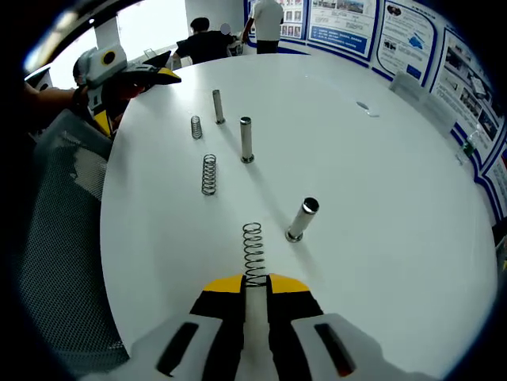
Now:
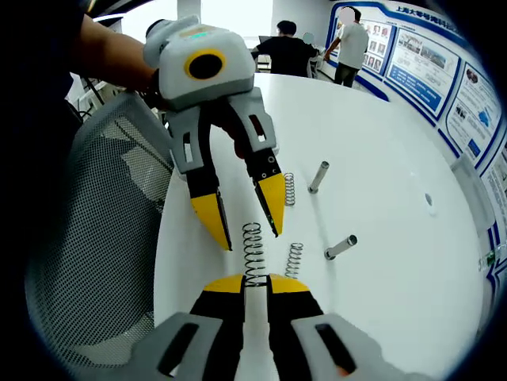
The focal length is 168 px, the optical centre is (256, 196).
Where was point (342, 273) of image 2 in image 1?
[273, 173]
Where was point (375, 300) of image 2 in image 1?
[333, 192]
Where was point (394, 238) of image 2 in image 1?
[329, 136]
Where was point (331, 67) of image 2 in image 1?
[252, 48]
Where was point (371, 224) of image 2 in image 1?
[294, 130]
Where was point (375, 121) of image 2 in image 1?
[292, 68]
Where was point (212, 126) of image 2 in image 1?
[138, 118]
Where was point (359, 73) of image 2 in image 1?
[280, 44]
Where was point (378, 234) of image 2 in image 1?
[306, 135]
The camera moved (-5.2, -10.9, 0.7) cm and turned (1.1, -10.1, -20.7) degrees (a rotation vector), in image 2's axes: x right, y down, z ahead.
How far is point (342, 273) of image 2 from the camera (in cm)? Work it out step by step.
Same point in image 1: (273, 173)
Lens distortion: too large to triangulate
Estimated depth ≈ 18.0 cm
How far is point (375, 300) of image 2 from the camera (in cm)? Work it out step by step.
Same point in image 1: (333, 192)
Lens distortion: too large to triangulate
Estimated depth ≈ 15.4 cm
